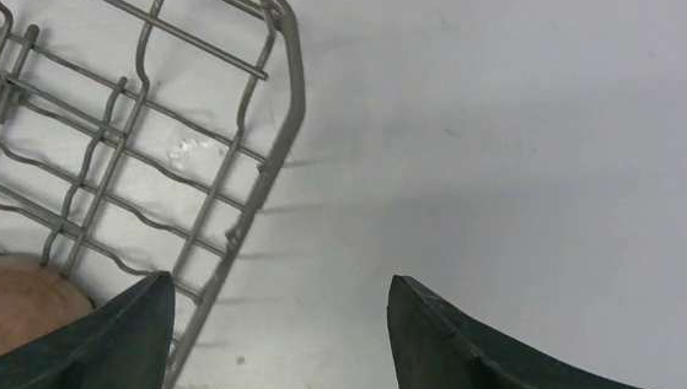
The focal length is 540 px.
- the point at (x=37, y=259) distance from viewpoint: 0.292 meters.
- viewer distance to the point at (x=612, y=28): 0.311 meters.
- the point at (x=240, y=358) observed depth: 0.304 meters.
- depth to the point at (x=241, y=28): 0.294 meters.
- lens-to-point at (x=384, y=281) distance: 0.308 meters.
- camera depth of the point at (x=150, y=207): 0.295 meters.
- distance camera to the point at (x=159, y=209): 0.295 meters.
